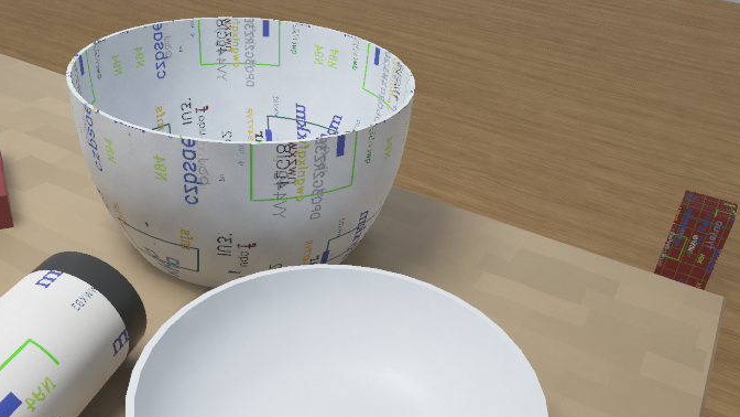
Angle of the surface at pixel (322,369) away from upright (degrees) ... 59 deg
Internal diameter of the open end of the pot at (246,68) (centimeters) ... 17 cm
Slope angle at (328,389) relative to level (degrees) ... 3 deg
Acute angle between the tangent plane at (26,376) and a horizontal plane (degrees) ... 43 deg
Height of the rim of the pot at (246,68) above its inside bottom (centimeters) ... 9 cm
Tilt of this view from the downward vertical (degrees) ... 59 deg
